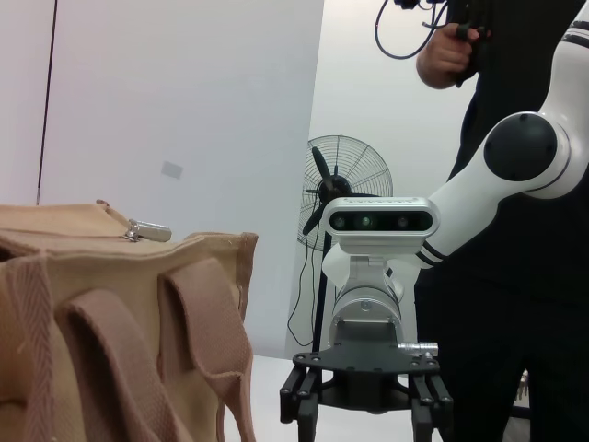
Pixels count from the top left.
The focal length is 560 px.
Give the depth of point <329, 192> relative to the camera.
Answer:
About 253 cm.
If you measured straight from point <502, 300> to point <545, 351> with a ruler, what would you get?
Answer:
About 9 cm, straight-line.
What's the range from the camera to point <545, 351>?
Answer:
About 81 cm.
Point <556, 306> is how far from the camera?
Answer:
Its depth is about 80 cm.
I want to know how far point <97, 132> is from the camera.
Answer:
I'd estimate 88 cm.
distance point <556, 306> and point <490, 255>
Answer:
Best guess: 11 cm.
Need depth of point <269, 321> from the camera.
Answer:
Depth: 88 cm.
